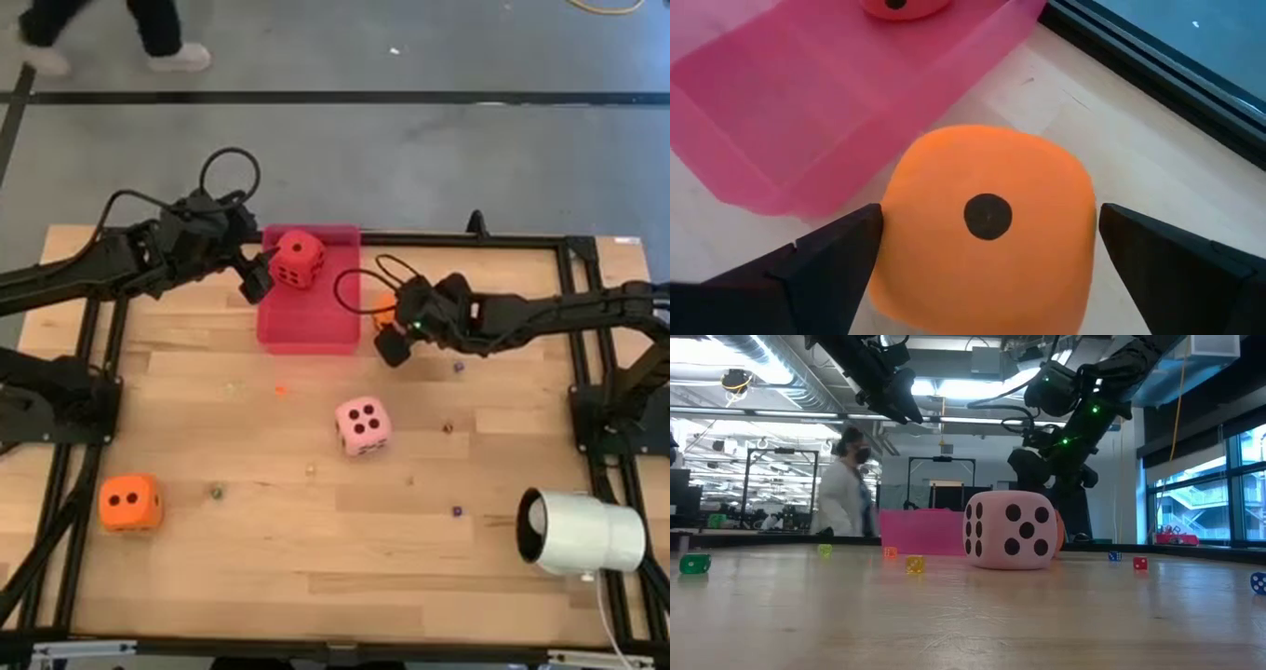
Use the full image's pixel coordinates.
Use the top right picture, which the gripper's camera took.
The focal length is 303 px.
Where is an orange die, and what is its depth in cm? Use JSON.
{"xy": [987, 223], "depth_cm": 11.1}
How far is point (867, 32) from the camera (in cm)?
24.6
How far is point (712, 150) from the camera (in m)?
0.195
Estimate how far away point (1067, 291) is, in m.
0.106
